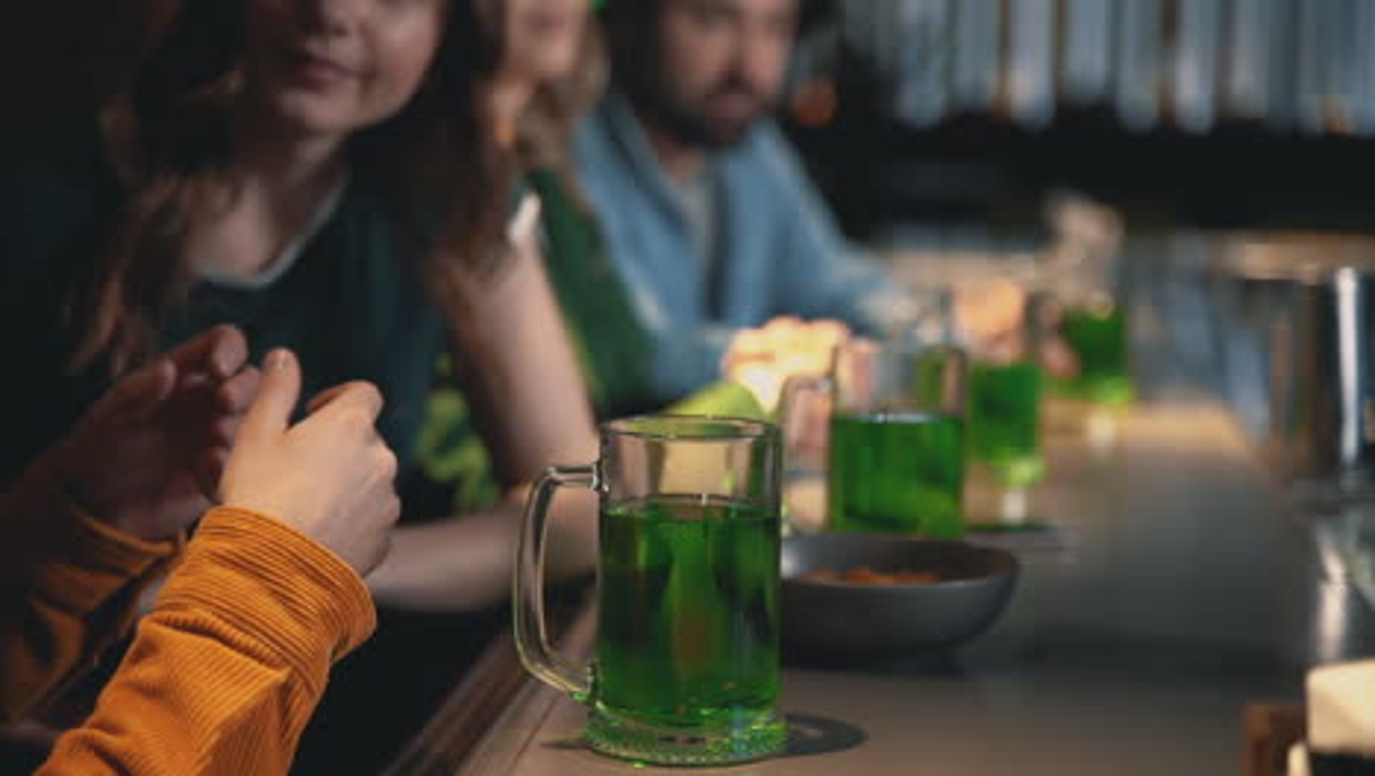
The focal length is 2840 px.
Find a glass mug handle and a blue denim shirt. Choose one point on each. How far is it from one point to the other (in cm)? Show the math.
Glass mug handle: pixel (536, 586), depth ~ 125.1 cm
Blue denim shirt: pixel (747, 245), depth ~ 391.9 cm
Gap across the image ~ 32.1 cm
Depth gap = 391.9 - 125.1 = 266.8 cm
Distance = sqrt(gap across the image**2 + depth gap**2) = sqrt(32.1**2 + 266.8**2) = 268.7 cm
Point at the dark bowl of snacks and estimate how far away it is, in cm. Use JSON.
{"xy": [888, 595], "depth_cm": 140.4}
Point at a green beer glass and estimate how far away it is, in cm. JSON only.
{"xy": [671, 592], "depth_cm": 124.5}
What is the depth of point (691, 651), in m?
1.240
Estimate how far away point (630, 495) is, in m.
1.258
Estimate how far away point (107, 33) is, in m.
1.668
